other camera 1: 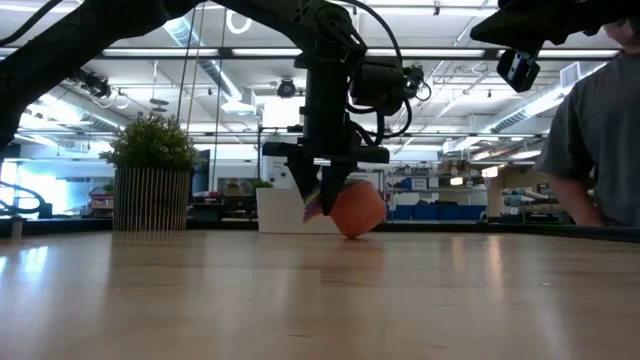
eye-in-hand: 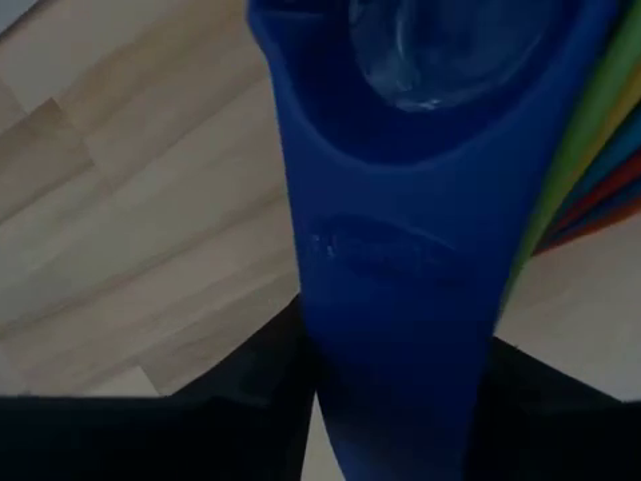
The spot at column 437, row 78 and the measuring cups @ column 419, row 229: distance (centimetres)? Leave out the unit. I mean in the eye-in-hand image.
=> 2.5
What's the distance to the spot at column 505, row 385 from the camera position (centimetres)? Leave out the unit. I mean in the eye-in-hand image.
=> 6.3
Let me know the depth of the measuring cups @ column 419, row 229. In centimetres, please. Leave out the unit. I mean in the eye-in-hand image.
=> 6.6
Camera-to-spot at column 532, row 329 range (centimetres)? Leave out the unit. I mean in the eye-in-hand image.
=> 13.9
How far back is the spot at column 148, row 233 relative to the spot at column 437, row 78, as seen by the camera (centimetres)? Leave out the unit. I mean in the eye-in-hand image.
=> 8.5
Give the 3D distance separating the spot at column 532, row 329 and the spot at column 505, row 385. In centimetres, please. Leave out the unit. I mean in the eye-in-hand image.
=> 8.7
